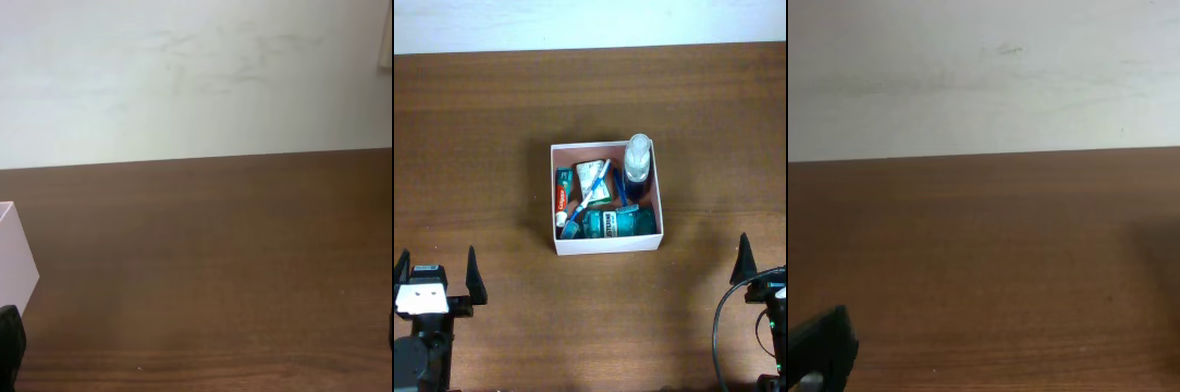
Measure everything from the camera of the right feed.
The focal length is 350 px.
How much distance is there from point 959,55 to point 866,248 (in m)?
0.33

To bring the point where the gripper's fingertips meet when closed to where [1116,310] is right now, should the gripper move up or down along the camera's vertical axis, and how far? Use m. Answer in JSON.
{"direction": "down", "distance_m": 0.067}

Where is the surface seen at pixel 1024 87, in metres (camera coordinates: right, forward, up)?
(0.067, 0.572, 0.176)

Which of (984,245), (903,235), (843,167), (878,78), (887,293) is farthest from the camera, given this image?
(843,167)

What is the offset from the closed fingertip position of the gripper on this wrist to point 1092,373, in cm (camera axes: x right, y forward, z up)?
(6.9, 15.8, -9.7)

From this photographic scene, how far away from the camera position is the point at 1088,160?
56.6cm

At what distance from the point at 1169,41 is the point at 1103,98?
0.13 metres

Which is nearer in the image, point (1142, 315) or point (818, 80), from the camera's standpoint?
point (1142, 315)

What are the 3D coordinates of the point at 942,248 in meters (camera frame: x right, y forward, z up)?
(-0.046, 0.409, -0.060)

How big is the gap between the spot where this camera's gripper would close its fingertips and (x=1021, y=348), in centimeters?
20.6

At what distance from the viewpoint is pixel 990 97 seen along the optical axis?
1.925ft

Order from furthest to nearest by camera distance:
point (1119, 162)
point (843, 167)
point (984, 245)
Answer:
point (843, 167) > point (1119, 162) > point (984, 245)

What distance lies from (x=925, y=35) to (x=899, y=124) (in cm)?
15.5

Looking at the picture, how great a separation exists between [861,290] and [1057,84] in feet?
1.35

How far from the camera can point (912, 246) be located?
1.373ft

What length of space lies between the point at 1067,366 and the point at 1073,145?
16.63 inches

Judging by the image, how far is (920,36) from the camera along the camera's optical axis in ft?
1.82

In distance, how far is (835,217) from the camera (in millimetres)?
500

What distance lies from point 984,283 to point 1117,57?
0.41 metres

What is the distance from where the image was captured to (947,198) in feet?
1.67

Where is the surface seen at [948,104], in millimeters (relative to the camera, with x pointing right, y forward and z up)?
(-57, 602, 151)

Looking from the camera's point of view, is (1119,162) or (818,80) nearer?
(1119,162)

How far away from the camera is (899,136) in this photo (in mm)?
641

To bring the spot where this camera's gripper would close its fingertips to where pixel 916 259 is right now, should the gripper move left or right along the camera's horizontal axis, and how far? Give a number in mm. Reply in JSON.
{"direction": "left", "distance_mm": 84}

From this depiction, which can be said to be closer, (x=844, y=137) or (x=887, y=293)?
(x=887, y=293)

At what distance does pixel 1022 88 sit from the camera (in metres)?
0.57

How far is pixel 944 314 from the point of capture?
0.32 m
